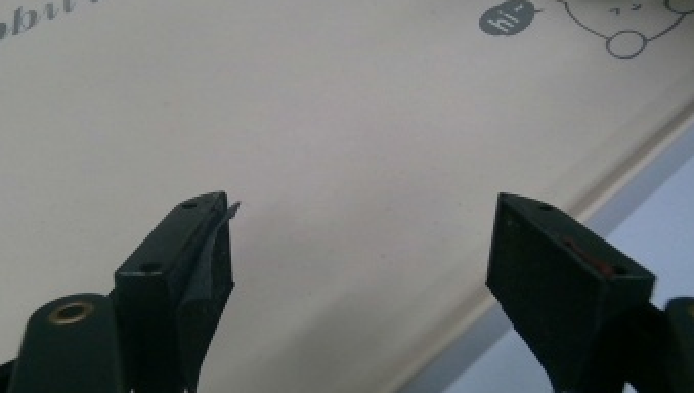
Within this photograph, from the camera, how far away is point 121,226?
0.141 meters

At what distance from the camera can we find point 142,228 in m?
0.141

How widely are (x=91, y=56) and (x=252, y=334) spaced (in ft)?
0.456

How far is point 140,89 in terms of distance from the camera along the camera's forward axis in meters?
0.173

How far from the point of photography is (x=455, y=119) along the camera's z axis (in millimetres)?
174

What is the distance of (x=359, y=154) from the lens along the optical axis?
16.3 cm

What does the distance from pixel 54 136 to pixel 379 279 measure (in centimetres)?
13.1

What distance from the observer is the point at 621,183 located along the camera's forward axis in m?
0.160

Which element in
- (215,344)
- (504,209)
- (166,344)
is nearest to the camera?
(166,344)

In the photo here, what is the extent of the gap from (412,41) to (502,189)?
0.078m

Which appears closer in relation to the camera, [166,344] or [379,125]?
[166,344]

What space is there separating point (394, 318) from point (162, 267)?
3.24 inches

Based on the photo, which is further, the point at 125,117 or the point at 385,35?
the point at 385,35

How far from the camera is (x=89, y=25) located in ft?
0.622

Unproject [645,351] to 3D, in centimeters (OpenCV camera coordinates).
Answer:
(4.5, 2.3, 6.9)

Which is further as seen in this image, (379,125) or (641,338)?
(379,125)

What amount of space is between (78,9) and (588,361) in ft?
0.760

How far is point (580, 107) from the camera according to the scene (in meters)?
0.181

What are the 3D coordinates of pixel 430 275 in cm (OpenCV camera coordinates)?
(2.6, 2.5, 14.1)

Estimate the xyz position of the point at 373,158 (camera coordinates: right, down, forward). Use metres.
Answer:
(0.009, -0.014, 0.162)

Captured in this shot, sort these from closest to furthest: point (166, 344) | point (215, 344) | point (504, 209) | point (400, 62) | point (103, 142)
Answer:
point (166, 344)
point (504, 209)
point (215, 344)
point (103, 142)
point (400, 62)

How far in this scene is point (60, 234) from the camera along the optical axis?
5.45 inches

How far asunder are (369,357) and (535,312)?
2.17 inches
